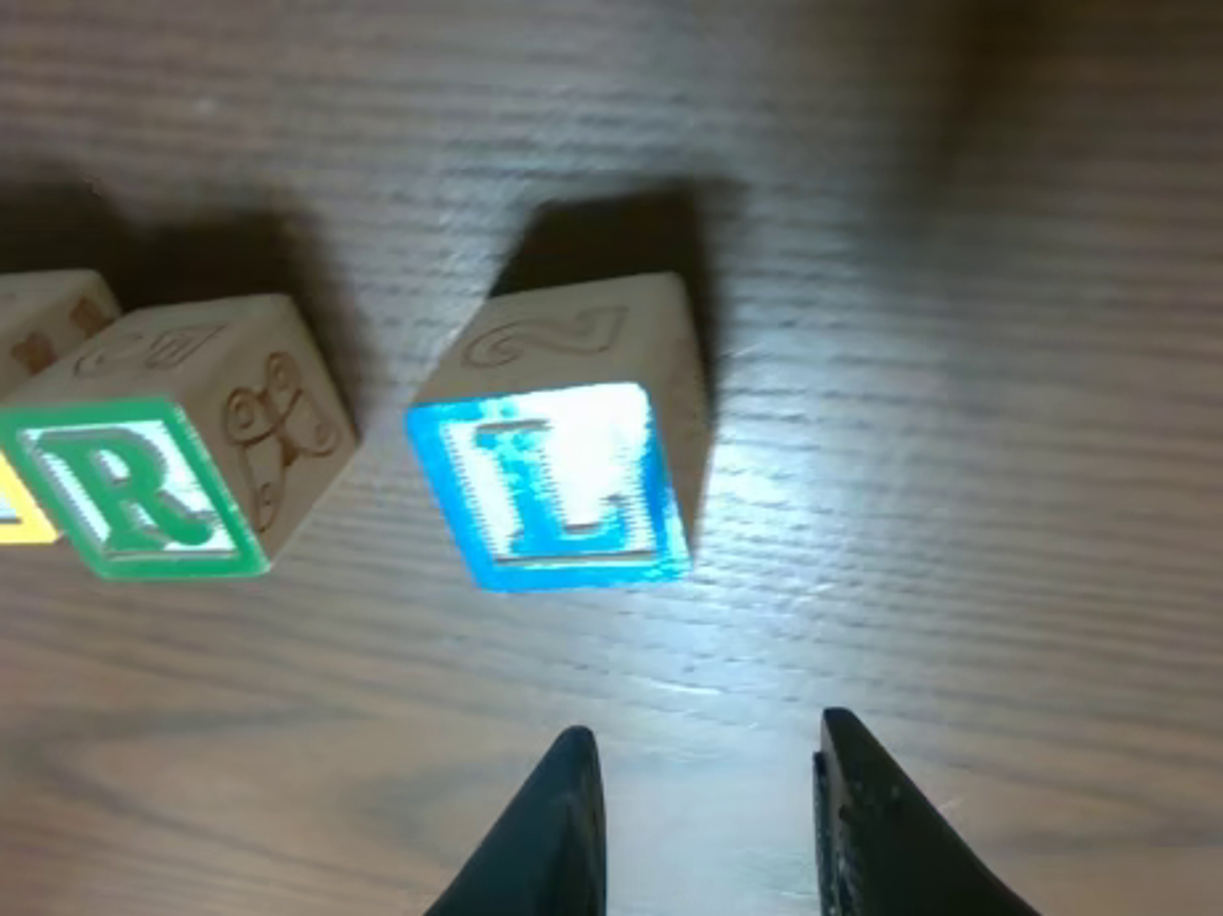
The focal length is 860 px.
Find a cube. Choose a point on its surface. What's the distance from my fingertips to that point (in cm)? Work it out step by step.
Where the fingertips would meet: at (683, 788), depth ≈ 9.5 cm
Cube: at (562, 409), depth ≈ 9.8 cm
Forward = object depth - fingertip depth = 9.8 - 9.5 = 0.3 cm
Right of the fingertips ≈ -1.4 cm
Down from the fingertips ≈ -4.2 cm
Total distance = √(forward² + right² + down²) = √(0.3² + (-1.4)² + (-4.2)²) = 4.4 cm
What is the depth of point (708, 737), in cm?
17.9
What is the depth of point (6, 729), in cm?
21.5
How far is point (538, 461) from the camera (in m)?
0.103
